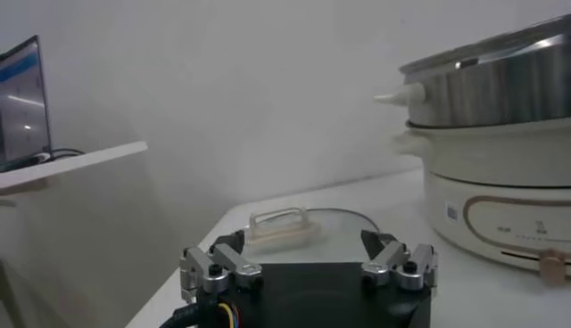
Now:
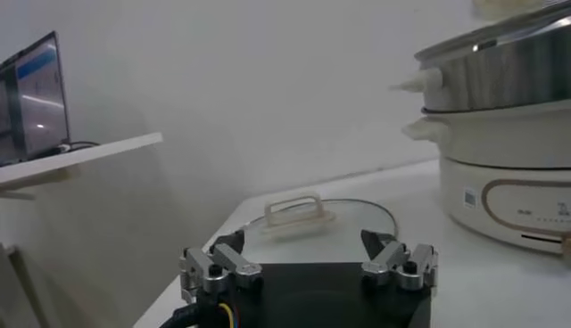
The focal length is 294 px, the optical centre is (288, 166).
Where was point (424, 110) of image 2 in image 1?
[408, 123]
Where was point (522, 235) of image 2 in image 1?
[502, 252]
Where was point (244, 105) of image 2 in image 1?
[232, 113]
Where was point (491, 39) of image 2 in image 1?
[473, 57]
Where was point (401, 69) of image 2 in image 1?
[389, 79]
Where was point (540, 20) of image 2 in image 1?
[519, 41]
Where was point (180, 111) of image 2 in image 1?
[167, 118]
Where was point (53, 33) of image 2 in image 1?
[36, 37]
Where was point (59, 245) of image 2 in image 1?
[40, 253]
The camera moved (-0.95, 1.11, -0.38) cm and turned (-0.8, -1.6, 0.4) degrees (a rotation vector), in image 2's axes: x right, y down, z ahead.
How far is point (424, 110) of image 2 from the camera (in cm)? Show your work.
In image 1: (408, 123)
Lens distortion: small
Without the rotation = (408, 123) rotated by (0.8, 1.6, -0.4) degrees = (418, 117)
Parallax in y = 117 − 110 = 7 px, too small to triangulate
Estimated depth ≈ 37.1 cm
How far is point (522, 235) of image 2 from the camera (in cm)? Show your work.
In image 1: (502, 252)
Lens distortion: small
Without the rotation = (502, 252) rotated by (0.8, 1.6, -0.4) degrees = (515, 248)
Parallax in y = 248 − 235 = 13 px
Pixels from centre = 248 − 166 = 82 px
Depth = (focal length × move down − pixels from centre × move ahead) ÷ parallax = (294 × 1.11 − 82 × (-0.38)) ÷ 13 = (326.34 − (-31.16)) ÷ 13 = 357.5 ÷ 13 = 27.5 cm
